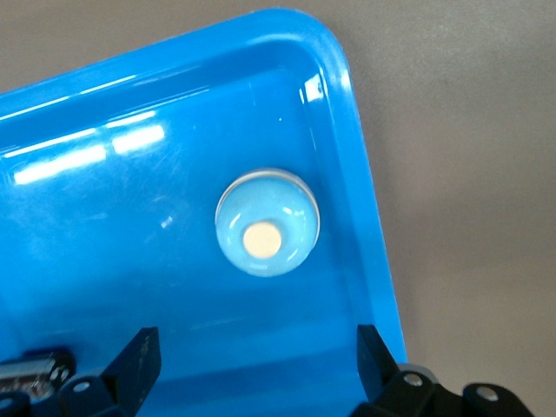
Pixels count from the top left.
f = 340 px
I'm trying to aim at the blue bell at pixel (267,222) — tell me the sideways and up/down shift.
[a] right: 0.2 in / up: 2.0 in [b] right: 0.2 in / down: 2.0 in

a

Along the line the hand is pointing, how far ahead of the fingertips does the blue bell at pixel (267,222) lie?

0.6 in

